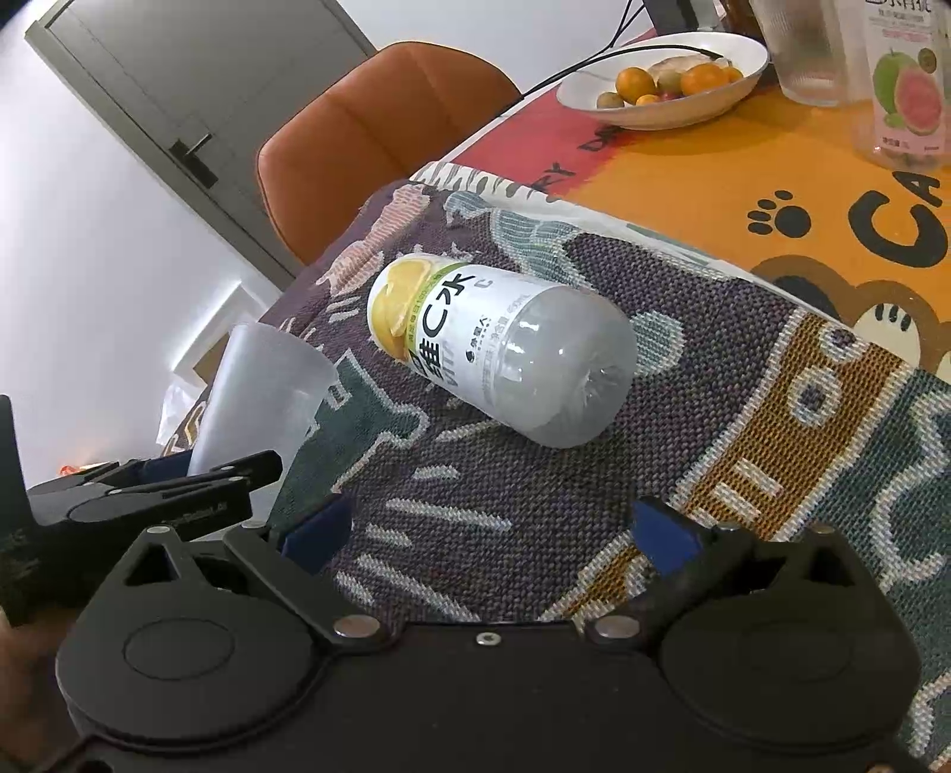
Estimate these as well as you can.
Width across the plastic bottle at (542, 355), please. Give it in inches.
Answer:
Close to 2.2 in.
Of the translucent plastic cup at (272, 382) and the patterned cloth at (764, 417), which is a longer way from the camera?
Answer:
It's the translucent plastic cup.
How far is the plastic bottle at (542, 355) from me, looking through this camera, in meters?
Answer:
Around 0.152 m.
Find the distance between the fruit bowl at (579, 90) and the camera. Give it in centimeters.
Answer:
It's about 34.3 cm away.
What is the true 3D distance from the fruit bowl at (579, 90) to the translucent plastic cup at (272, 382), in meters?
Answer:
0.368 m
